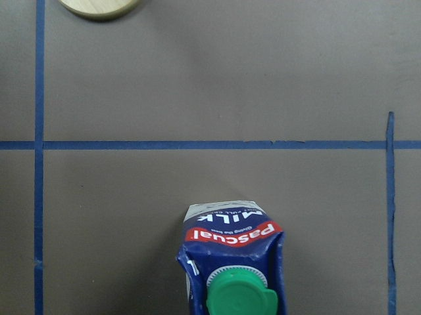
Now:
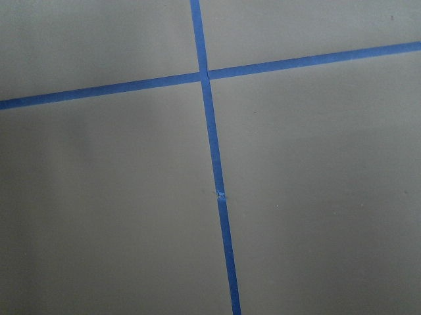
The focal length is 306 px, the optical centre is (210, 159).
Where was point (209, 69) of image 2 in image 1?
[44, 140]
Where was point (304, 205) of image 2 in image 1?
[119, 283]
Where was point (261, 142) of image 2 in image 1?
[84, 215]
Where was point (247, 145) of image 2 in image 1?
[70, 216]
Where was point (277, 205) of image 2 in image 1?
[93, 280]
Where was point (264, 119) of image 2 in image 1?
[90, 194]
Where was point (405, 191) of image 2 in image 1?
hidden
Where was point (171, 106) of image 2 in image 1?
[3, 169]
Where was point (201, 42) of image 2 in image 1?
[41, 115]
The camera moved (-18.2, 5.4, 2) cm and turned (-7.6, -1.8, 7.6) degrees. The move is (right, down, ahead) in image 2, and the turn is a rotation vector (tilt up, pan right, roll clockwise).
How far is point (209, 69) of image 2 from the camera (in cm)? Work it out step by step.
In image 1: (44, 140)
Lens distortion: small
Corrected for the turn = (44, 140) rotated by (7.6, 1.8, -7.6) degrees = (51, 121)
Parallax in x = 51 − 209 = -158 px
Pixels from centre = 51 − 210 = -159 px
Depth = (focal length × move right − pixels from centre × move ahead) / parallax = (306 × (-18.2) − (-159) × 2) / (-158) = (-5569.2 − (-318)) / (-158) = -5251.2 / (-158) = 33.2 cm
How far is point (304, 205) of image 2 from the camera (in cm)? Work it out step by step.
In image 1: (119, 283)
Lens distortion: small
Corrected for the turn = (119, 283) rotated by (7.6, 1.8, -7.6) degrees = (147, 247)
Parallax in x = 147 − 304 = -157 px
Pixels from centre = 147 − 210 = -63 px
Depth = (focal length × move right − pixels from centre × move ahead) / parallax = (306 × (-18.2) − (-63) × 2) / (-157) = (-5569.2 − (-126)) / (-157) = -5443.2 / (-157) = 34.7 cm
